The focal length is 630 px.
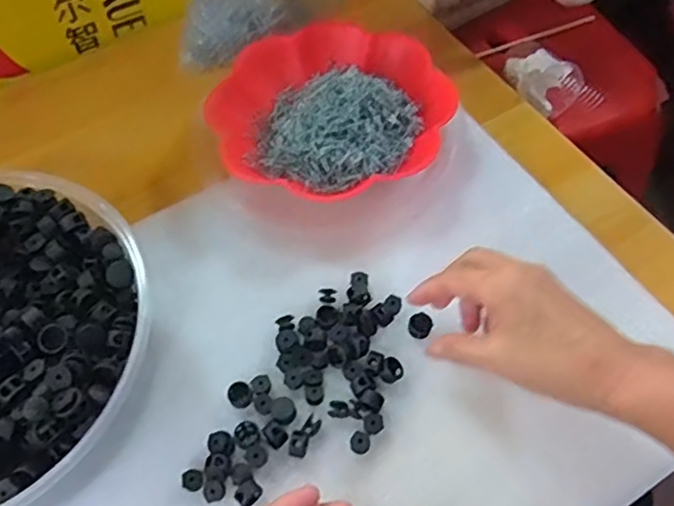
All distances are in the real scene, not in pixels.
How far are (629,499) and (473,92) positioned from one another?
16.27 inches

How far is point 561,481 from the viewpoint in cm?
41.6

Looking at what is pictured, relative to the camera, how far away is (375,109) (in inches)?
21.45

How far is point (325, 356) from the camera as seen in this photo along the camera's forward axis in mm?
470

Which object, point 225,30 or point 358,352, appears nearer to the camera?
point 358,352

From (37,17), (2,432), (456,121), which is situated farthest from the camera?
(37,17)

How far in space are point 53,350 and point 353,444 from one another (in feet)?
0.67

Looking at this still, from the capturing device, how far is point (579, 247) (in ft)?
1.69

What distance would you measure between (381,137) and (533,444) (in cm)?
27.5

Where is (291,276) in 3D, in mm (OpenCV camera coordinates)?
(-37, 19, 511)

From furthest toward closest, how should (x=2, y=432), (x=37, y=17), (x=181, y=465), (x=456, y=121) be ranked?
1. (x=37, y=17)
2. (x=456, y=121)
3. (x=181, y=465)
4. (x=2, y=432)

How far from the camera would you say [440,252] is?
0.52 m

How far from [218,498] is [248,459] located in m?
0.03

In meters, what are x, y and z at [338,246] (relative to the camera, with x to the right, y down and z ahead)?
(0.001, -0.005, 0.523)

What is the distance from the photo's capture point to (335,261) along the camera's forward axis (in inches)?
20.33

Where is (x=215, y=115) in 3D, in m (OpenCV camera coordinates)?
(-0.105, -0.119, 0.544)

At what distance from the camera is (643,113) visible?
2.358 ft

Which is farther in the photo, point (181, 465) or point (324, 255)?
point (324, 255)

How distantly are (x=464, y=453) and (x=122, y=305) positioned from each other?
255 mm

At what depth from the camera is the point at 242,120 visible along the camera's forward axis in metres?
0.57

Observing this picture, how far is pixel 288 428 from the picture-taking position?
0.44 m

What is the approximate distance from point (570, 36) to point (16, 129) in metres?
0.62

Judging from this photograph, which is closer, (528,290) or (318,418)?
(528,290)
